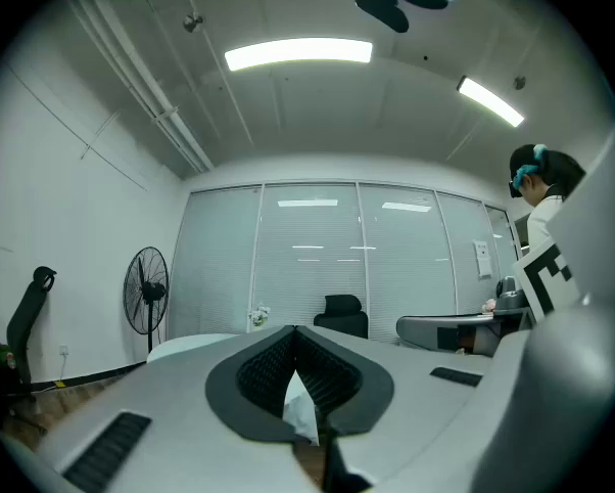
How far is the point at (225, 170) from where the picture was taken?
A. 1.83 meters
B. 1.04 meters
A
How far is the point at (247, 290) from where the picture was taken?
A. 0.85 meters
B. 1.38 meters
B
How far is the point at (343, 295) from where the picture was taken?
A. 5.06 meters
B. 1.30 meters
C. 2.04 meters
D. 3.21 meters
B
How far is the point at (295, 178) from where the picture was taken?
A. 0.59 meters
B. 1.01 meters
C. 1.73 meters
C
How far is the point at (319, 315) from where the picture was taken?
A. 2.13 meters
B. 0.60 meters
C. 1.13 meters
C
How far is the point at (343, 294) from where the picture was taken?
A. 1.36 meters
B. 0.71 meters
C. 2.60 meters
A
